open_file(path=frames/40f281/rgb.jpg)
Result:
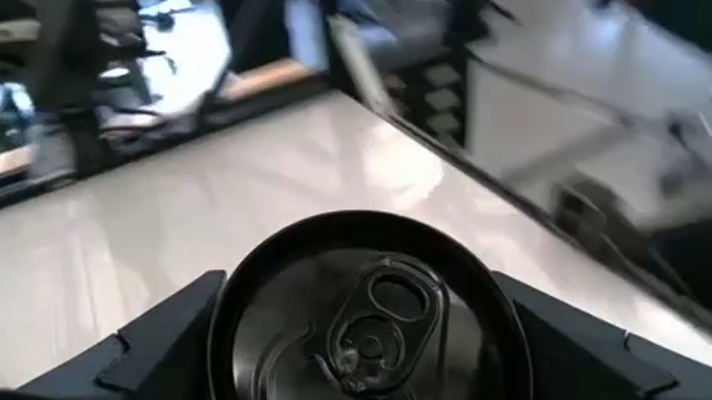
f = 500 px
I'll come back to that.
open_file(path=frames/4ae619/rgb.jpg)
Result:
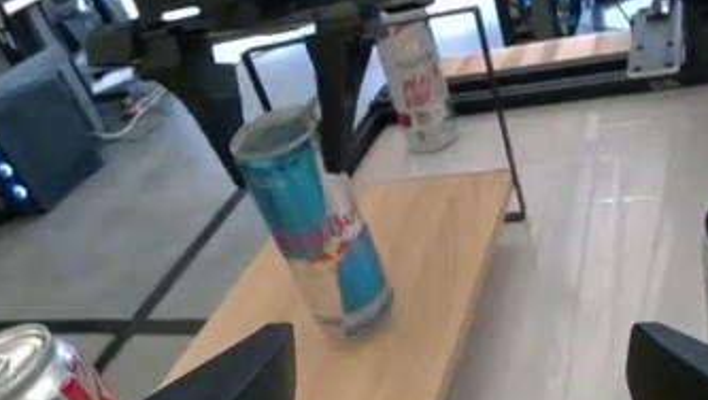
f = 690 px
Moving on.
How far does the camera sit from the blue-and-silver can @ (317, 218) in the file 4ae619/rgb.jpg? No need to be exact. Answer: ~0.39 m
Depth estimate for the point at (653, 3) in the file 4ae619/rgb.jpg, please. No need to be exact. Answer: ~0.77 m
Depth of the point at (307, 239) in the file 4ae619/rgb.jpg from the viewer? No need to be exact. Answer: ~0.40 m
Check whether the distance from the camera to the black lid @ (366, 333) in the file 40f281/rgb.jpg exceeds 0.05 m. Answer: Yes
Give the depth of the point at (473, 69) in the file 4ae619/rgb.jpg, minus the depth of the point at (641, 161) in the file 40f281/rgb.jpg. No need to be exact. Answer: -0.97 m
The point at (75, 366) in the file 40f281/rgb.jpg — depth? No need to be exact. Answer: ~0.06 m
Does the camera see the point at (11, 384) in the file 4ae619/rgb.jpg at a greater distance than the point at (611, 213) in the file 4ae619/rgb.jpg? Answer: No
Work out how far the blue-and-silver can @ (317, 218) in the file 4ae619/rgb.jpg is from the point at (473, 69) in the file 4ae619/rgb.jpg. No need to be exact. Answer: ~0.50 m
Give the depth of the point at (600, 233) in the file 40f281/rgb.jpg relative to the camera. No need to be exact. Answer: ~0.43 m
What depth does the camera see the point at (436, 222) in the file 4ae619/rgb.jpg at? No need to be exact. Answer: ~0.53 m
